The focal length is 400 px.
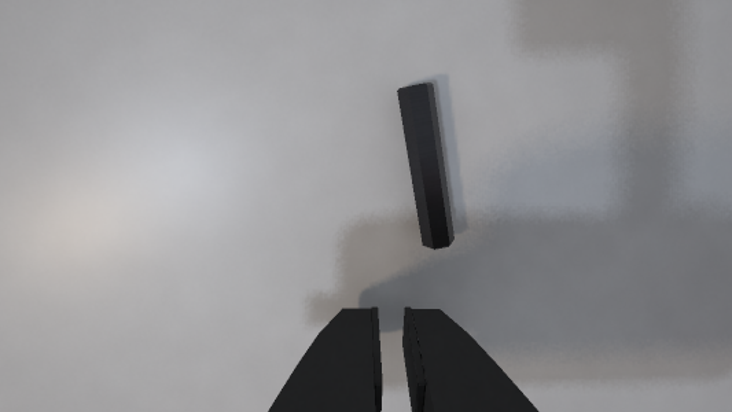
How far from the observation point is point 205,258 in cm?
12.0

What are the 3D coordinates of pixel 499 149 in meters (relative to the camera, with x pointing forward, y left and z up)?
(0.116, -0.039, 0.016)

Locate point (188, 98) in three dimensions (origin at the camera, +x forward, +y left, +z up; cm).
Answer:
(10.9, 4.7, 2.9)

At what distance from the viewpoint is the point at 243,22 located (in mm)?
105

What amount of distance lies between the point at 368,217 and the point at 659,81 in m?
0.09

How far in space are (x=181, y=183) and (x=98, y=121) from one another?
26mm

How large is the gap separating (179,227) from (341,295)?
52 mm

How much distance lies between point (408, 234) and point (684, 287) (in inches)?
3.77

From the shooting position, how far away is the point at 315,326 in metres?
0.13

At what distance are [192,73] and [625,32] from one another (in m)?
0.12

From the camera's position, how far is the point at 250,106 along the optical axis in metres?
0.11

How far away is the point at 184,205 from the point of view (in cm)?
11.6

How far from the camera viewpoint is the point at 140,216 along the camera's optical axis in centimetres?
11.6

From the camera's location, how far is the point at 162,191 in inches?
4.53

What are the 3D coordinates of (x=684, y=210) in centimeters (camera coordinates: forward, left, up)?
(12.4, -10.0, -0.2)

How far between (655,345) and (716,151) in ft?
0.22

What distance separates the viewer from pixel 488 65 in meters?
0.11

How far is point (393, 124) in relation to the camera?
11.3 cm
